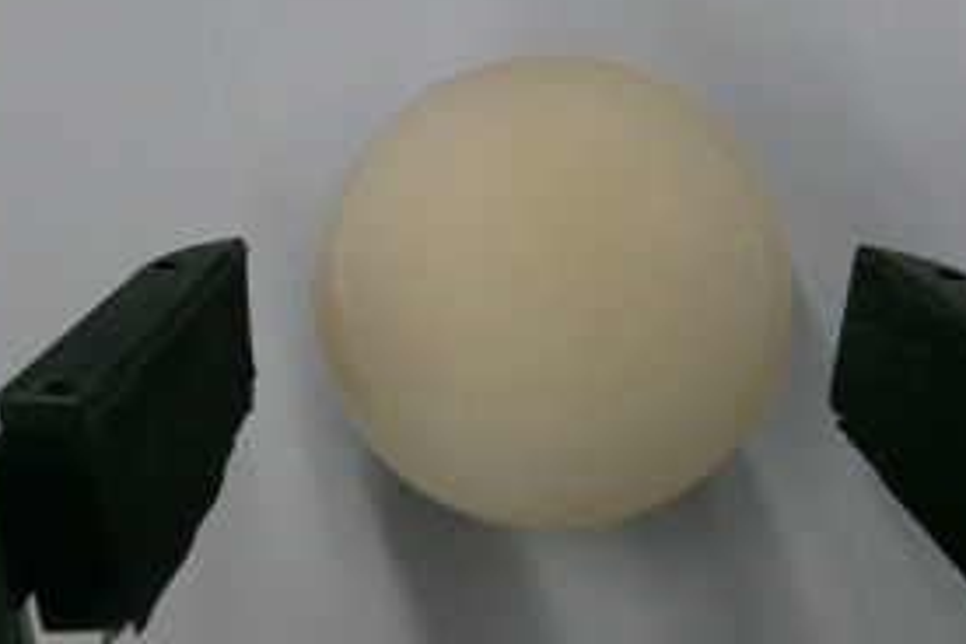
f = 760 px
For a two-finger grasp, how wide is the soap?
2.5 inches.
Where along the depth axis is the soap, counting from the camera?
3.9 inches.
